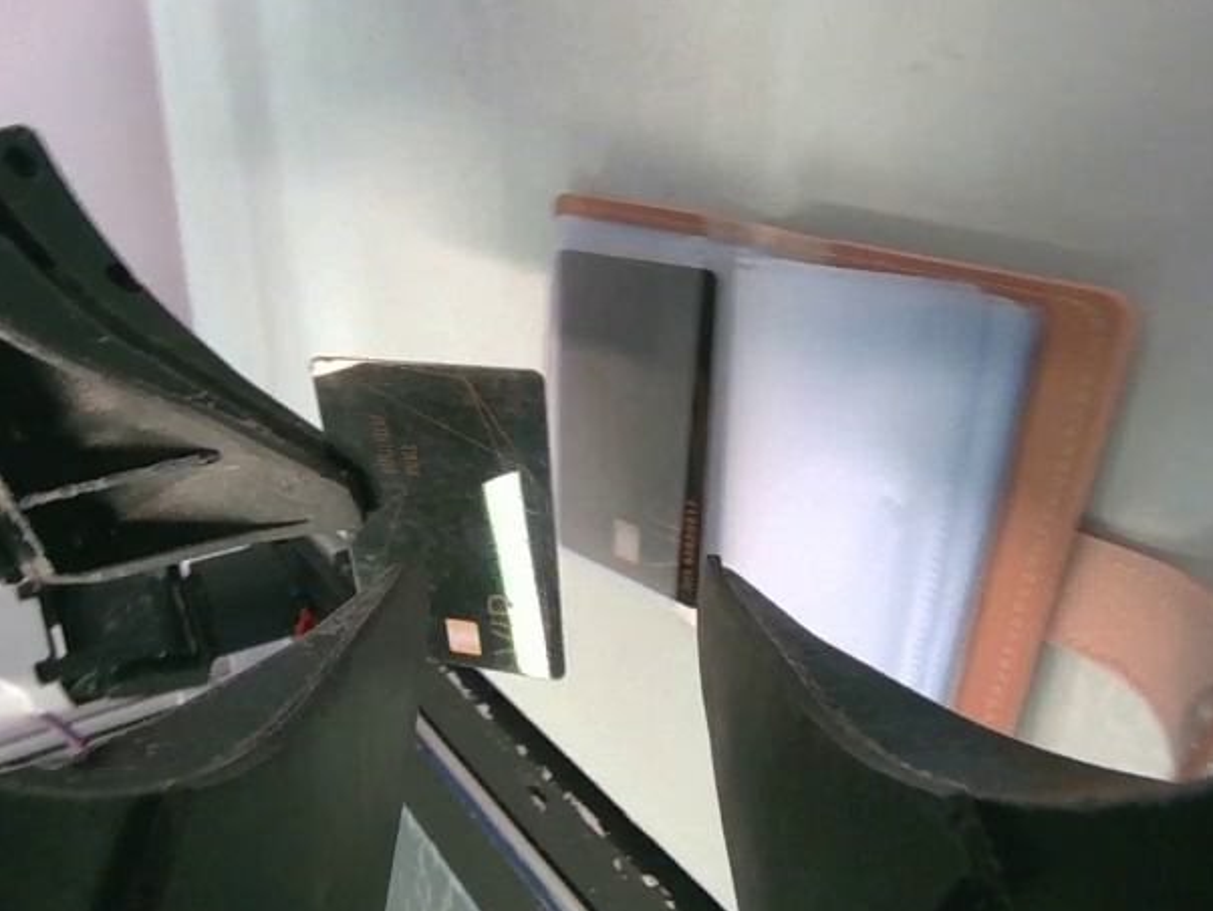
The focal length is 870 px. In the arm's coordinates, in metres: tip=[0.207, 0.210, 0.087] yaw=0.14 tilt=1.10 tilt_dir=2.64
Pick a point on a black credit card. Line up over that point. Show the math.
Black credit card: at (440, 430)
Spot straight below the gripper: (802, 513)
Offset right in the picture ~ -0.055 m
Offset up in the picture ~ 0.013 m
Picture right, in the arm's axes = (cos(yaw), sin(yaw)) = (cos(0.14), sin(0.14)) = (0.990, 0.140)
Picture up, in the arm's axes = (-sin(yaw), cos(yaw)) = (-0.140, 0.990)
Move = offset right * picture right + offset up * picture up = -0.055 * (0.990, 0.140) + 0.013 * (-0.140, 0.990) = (-0.056, 0.005) m
New position = tip + move = (0.207, 0.210) + (-0.056, 0.005) = (0.151, 0.215) m
Length of the move = sqrt((-0.056)**2 + 0.005**2) = 0.056 m
Lined up already (within 0.02 m)? 0.056 >= 0.02, so no
